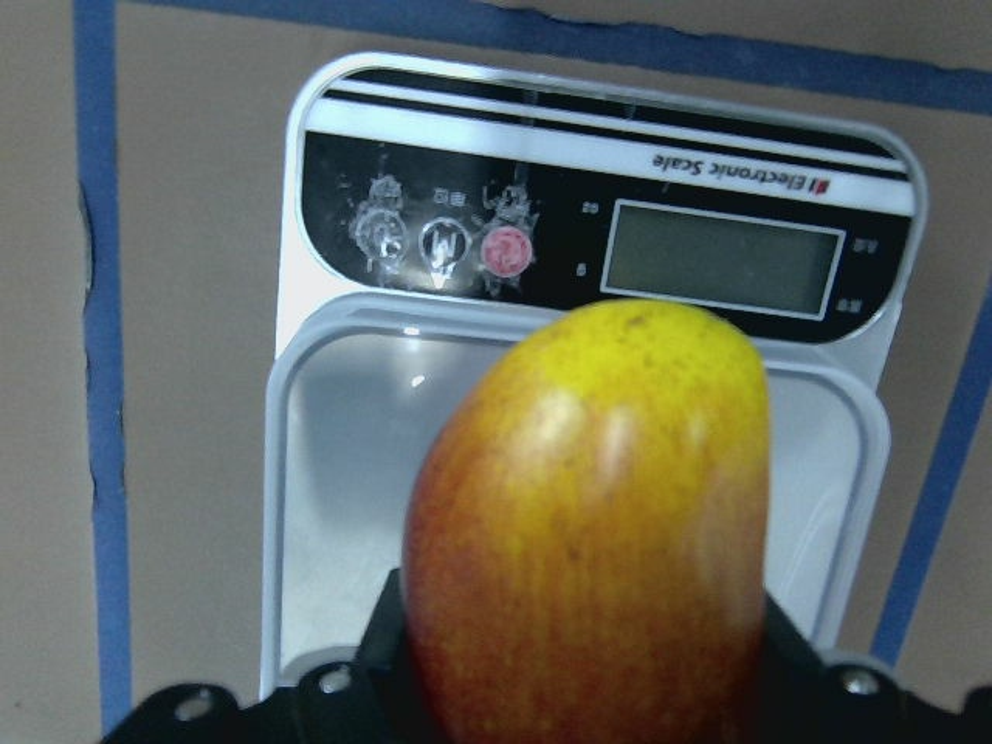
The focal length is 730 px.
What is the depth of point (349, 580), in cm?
18.1
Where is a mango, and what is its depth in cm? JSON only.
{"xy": [599, 512], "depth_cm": 11.1}
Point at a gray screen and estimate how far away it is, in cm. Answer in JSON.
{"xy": [719, 254], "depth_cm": 17.5}
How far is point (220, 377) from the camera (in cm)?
19.9
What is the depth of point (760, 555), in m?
0.125
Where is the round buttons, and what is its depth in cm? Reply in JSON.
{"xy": [440, 245], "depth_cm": 17.2}
